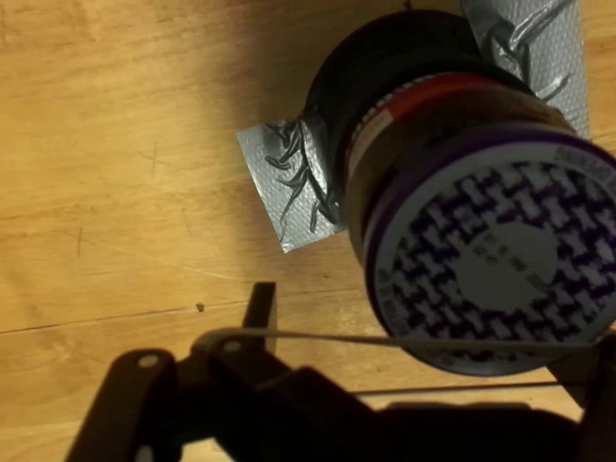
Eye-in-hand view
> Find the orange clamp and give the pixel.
This image doesn't seem to have an orange clamp in it.
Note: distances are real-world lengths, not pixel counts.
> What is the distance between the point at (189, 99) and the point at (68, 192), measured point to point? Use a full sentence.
The 3D distance between the point at (189, 99) and the point at (68, 192) comes to 8.6 centimeters.
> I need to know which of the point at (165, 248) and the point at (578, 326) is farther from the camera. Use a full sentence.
Comparing how far the point at (165, 248) and the point at (578, 326) are from the camera, the farther is the point at (165, 248).
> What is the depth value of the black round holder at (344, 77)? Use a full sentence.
The camera sees the black round holder at (344, 77) at a depth of 20.0 centimeters.
